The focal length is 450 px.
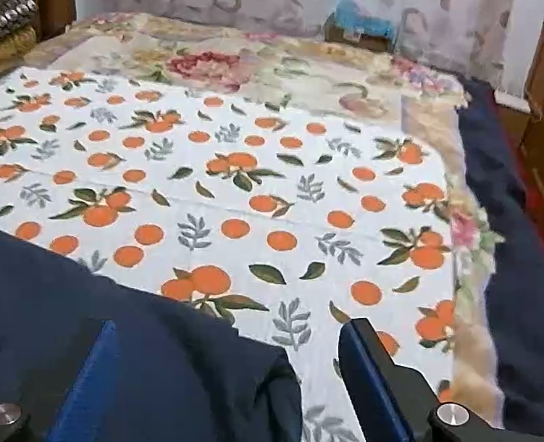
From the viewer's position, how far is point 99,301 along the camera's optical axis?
21.8cm

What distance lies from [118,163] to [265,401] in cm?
22.1

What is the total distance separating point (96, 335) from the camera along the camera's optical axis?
0.324 ft

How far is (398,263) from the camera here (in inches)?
11.36

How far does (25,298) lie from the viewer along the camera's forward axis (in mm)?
211

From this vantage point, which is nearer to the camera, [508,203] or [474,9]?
[508,203]

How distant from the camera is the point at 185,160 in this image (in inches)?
13.46

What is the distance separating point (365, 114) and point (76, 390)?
1.01 meters

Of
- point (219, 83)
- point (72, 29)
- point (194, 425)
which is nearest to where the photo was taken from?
point (194, 425)

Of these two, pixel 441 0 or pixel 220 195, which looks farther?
pixel 441 0

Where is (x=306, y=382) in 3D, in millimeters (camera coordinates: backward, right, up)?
(-216, 18, -81)

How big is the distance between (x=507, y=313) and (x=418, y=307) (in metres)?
0.39

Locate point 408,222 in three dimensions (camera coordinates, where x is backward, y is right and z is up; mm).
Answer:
(-323, 100, -2)

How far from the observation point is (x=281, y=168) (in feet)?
1.14

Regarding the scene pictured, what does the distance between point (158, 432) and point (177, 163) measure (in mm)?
216

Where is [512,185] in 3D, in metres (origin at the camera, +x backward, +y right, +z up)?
(-0.843, 0.501, 0.070)

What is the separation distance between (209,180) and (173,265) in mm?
87

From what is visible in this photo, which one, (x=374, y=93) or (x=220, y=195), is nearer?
(x=220, y=195)

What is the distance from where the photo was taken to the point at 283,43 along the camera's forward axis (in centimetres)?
133.4

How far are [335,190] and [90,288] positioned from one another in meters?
0.19

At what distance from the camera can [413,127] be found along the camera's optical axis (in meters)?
1.00

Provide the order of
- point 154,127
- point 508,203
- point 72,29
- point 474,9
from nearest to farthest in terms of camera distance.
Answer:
point 154,127 < point 508,203 < point 72,29 < point 474,9

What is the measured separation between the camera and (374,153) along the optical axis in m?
0.39
